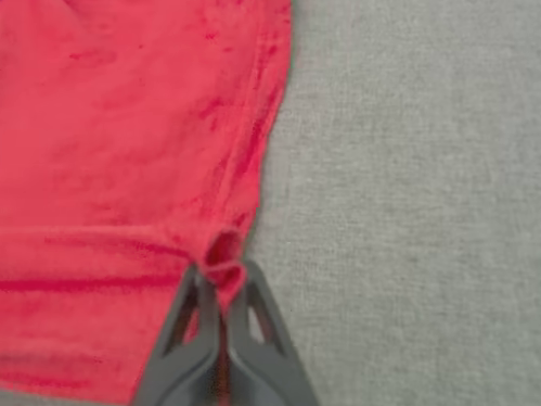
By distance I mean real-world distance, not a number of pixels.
Q1. What distance separates the spot at (x=482, y=228) from the spot at (x=515, y=227)? Tell me briefly.
A1. Straight line: 1.1 cm.

Q2. Let me know how far beyond the spot at (x=445, y=387) the spot at (x=482, y=228) sits along the viewing direction. Tell me briefly.
A2. The spot at (x=482, y=228) is 3.5 cm farther back.

Q3. Give me the depth of the spot at (x=532, y=341). Tell me briefly.
A3. The spot at (x=532, y=341) sits about 16.3 cm away.

Q4. Which is farther from the spot the photo was taken from, the spot at (x=297, y=245) or the spot at (x=107, y=41)? Tell me briefly.
A4. The spot at (x=107, y=41).

